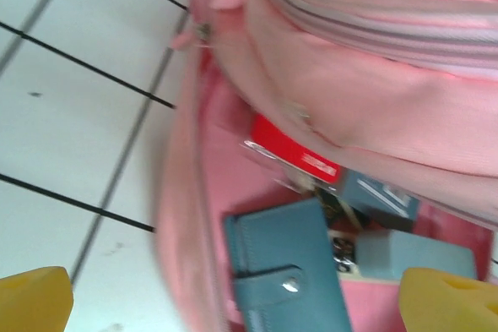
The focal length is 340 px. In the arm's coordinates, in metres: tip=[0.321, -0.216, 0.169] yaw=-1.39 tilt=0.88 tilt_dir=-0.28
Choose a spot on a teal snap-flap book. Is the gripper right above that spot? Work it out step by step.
Teal snap-flap book: pixel (287, 274)
Spot straight below the gripper: (123, 271)
Gap right in the image ≈ 0.102 m
Gap up in the image ≈ -0.001 m
Image right, in the arm's axes = (cos(yaw), sin(yaw)) = (cos(-1.39), sin(-1.39)) = (0.180, -0.984)
Image up, in the arm's axes = (-sin(yaw), cos(yaw)) = (0.984, 0.180)
Move = gap right × image right + gap up × image up = 0.102 × (0.180, -0.984) + (-0.001) × (0.984, 0.180) = (0.017, -0.101) m
New position = tip + move = (0.321, -0.216) + (0.017, -0.101) = (0.338, -0.317) m
Distance to move = √(0.017² + (-0.101)²) = 0.102 m
Lined up (within 0.02 m)? 0.102 ≥ 0.02, so no
